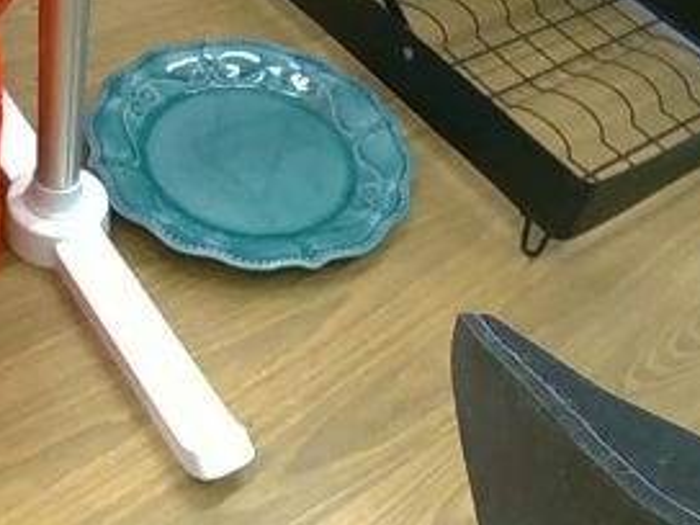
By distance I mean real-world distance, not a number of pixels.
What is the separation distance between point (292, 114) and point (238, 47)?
0.061 metres

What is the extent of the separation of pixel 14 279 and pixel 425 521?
0.828 feet

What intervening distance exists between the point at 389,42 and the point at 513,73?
12.0cm

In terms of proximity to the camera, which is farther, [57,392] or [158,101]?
[158,101]

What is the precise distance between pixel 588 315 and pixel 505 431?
1.693 ft

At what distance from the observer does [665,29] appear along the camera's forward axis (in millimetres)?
830

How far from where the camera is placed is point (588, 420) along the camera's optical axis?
106mm

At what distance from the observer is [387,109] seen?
2.210ft

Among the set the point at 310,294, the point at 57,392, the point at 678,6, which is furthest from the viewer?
the point at 678,6

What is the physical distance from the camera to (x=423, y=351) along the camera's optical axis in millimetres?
580

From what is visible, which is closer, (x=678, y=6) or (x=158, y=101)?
(x=158, y=101)

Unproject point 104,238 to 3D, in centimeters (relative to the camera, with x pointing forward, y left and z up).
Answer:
(54.6, 13.6, 1.4)

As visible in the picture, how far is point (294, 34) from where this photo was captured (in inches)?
28.75

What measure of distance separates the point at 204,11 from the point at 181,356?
32.1 cm

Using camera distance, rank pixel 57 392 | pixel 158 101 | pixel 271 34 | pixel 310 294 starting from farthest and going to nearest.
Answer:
pixel 271 34
pixel 158 101
pixel 310 294
pixel 57 392

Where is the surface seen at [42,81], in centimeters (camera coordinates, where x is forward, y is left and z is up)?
(47.2, 14.9, 8.8)

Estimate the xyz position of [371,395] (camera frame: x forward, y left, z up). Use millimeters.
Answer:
(552, -11, -71)

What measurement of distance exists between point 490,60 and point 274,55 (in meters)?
0.171

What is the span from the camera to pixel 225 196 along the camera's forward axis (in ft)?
1.991

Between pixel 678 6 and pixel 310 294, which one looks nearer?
pixel 310 294

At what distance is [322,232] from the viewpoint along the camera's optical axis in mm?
601

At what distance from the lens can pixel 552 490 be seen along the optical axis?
0.361ft

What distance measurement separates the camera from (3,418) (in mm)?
487
